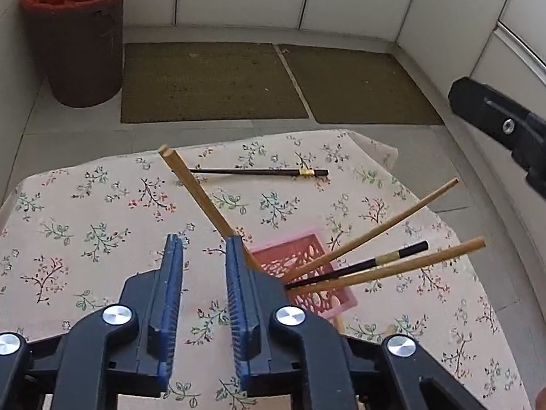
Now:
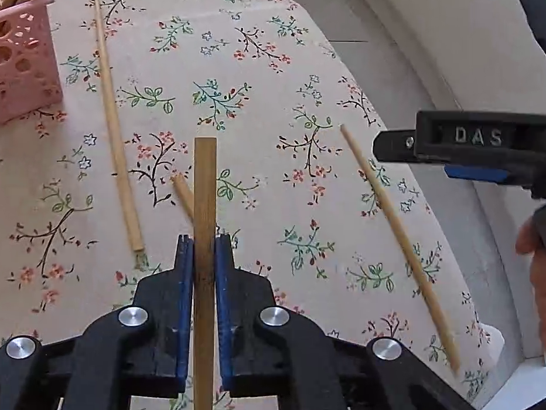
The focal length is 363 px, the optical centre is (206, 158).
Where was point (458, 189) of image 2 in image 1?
[534, 334]
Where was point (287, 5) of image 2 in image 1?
[445, 233]
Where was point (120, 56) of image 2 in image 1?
hidden
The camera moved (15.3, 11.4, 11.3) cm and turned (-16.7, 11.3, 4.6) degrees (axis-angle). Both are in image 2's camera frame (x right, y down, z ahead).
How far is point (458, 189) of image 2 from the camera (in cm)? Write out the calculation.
Match in image 1: (534, 334)
Lens distortion: too large to triangulate
Depth by eye ≈ 63.7 cm
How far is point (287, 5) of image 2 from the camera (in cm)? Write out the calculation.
Match in image 1: (445, 233)
Lens distortion: too large to triangulate
Depth by eye ≈ 36.2 cm
